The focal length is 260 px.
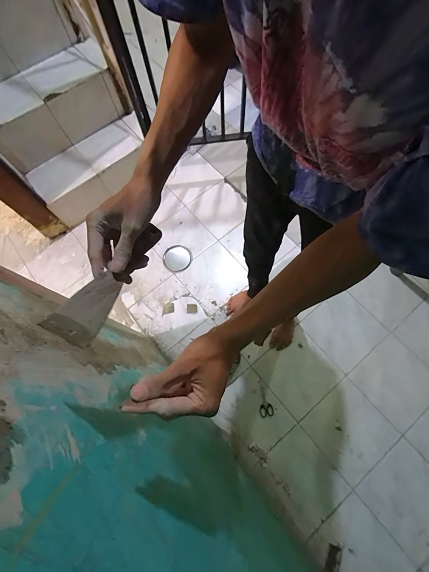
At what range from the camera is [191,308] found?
1.286m

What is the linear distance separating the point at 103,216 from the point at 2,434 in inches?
9.35

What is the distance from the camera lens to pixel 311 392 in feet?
3.733

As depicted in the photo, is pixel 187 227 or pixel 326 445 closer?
pixel 326 445

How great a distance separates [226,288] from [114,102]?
1138 millimetres

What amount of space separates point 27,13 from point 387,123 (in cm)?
161.5

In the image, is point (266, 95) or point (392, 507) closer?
point (266, 95)

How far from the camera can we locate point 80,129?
1.326 meters

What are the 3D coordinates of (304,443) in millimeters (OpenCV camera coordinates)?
(373, 653, 1064)

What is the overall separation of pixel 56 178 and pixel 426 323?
1942mm

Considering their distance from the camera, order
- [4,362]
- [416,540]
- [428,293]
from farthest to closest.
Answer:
[428,293] → [416,540] → [4,362]

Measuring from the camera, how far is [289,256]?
4.396 ft

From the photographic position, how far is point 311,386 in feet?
3.769

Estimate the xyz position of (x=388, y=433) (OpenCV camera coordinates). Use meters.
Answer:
(0.725, 0.612, 1.070)

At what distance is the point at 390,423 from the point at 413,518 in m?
0.313

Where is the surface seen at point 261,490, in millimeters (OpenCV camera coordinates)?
(183, 804, 1013)

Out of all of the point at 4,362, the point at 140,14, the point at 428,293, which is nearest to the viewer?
the point at 4,362

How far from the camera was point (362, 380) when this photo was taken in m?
1.131

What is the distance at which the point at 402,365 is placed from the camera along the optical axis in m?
1.148

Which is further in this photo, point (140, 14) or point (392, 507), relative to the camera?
point (392, 507)

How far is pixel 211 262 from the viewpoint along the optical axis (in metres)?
1.358

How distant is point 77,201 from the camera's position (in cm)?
136.5

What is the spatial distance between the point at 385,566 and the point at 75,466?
4.287 ft
